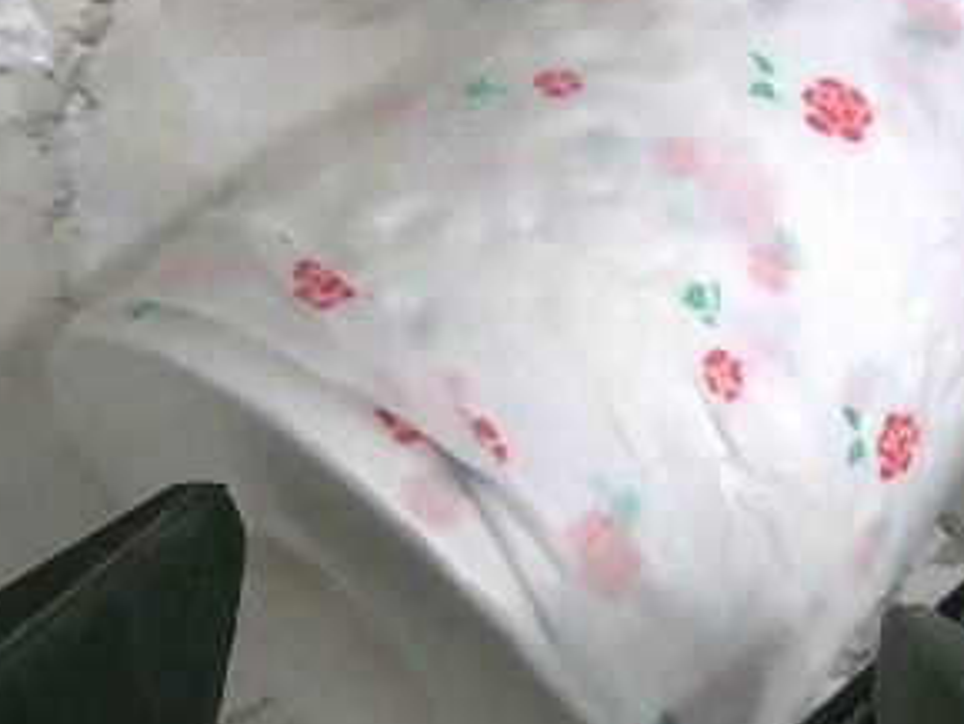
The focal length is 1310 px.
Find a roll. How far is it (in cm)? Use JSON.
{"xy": [622, 358], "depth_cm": 14.4}
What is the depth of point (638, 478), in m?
0.142
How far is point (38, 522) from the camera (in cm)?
20.4
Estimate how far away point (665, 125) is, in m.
0.157
